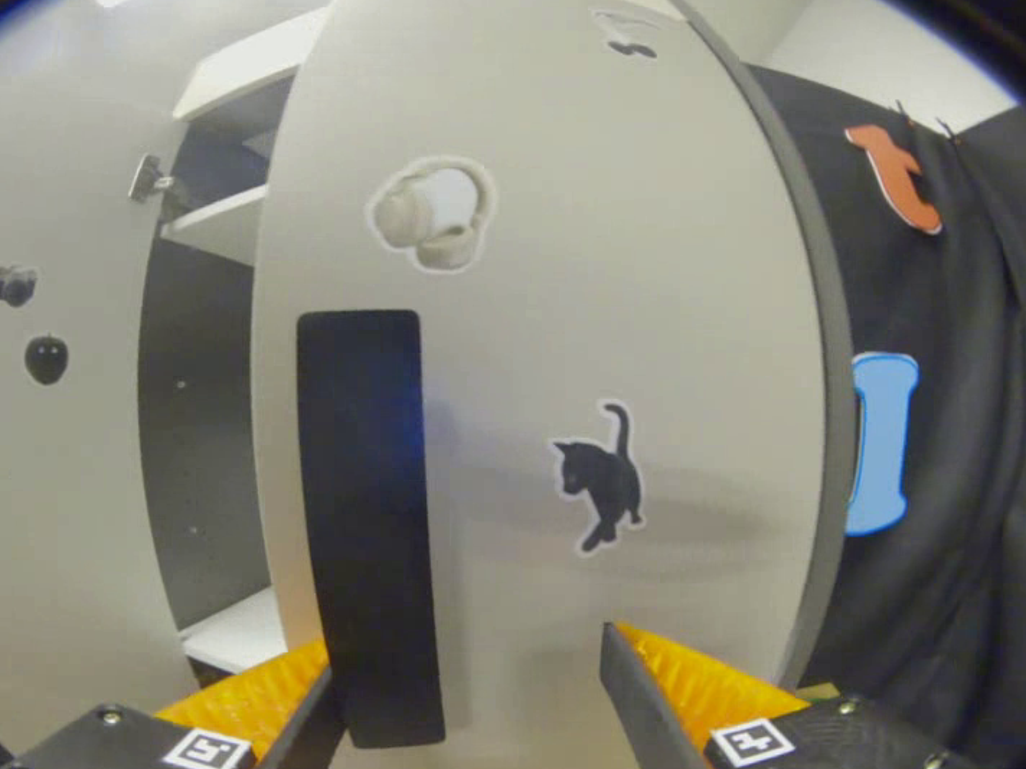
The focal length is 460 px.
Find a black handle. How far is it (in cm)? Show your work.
Location: (365, 520)
Edge pixels: (307, 533), (428, 525)
Size in the image = sqrt((428 - 307)^2 + (533 - 525)^2) = 121 px
Physical size ≈ 3.0 cm
Depth = focal length * physical size / size in the image = 460 * 3.0 / 121 = 11.4 cm
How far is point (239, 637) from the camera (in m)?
0.37
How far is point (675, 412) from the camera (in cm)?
15.5
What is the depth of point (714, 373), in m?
0.16
